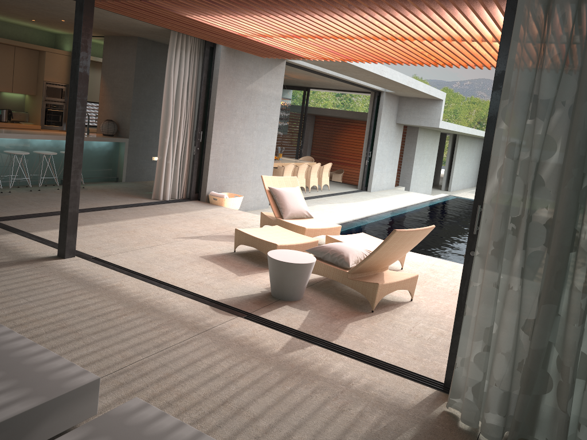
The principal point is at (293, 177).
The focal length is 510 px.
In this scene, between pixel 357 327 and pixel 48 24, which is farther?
pixel 48 24

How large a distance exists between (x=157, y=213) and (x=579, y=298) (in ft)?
20.8

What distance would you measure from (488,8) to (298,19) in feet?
7.15

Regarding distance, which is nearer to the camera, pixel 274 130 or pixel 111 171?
pixel 111 171

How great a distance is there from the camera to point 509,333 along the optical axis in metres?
2.82

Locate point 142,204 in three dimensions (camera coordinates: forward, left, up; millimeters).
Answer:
(8390, 2502, -443)

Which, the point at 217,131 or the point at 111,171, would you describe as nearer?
the point at 217,131

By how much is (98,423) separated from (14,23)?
34.6 ft

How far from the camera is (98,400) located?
2810 millimetres

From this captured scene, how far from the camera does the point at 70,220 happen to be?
5115 millimetres

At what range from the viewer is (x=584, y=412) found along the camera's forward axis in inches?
105

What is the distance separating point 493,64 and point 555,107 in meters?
4.55

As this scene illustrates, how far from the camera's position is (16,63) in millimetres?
10410

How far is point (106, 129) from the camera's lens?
1022 cm

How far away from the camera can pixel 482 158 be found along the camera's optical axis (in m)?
3.26

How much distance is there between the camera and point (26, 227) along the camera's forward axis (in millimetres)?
6180

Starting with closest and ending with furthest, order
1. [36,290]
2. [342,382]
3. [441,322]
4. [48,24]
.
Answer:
1. [342,382]
2. [36,290]
3. [441,322]
4. [48,24]

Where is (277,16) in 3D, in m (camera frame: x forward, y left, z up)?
(5.50, 0.17, 1.74)

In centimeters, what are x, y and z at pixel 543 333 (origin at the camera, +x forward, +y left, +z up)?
(275, -136, -85)

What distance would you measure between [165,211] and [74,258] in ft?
9.83

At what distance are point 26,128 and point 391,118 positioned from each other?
11057 mm

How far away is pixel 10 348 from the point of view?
9.05ft

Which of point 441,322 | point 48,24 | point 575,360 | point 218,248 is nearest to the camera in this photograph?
point 575,360
